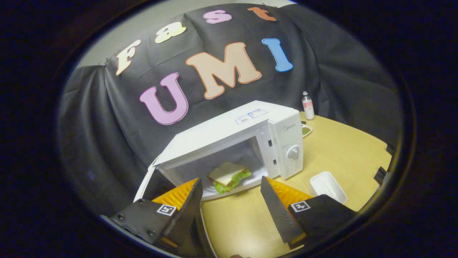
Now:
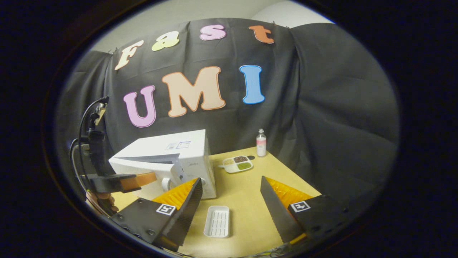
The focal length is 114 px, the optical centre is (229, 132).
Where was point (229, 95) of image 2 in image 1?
[261, 66]
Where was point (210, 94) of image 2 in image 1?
[244, 67]
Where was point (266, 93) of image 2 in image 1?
[292, 61]
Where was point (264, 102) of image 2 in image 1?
[293, 69]
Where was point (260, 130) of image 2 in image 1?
[304, 93]
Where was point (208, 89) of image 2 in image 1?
[241, 63]
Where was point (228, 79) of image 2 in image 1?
[255, 52]
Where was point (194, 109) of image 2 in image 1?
[232, 85]
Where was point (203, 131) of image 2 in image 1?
[257, 101]
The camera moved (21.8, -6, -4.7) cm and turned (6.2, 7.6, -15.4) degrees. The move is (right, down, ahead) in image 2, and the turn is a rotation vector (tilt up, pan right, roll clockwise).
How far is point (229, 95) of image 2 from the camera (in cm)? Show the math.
Same point in image 1: (261, 66)
Lens distortion: too large to triangulate
Depth ≈ 66.1 cm
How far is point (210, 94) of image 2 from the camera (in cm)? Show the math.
Same point in image 1: (244, 67)
Lens distortion: too large to triangulate
Depth ≈ 63.9 cm
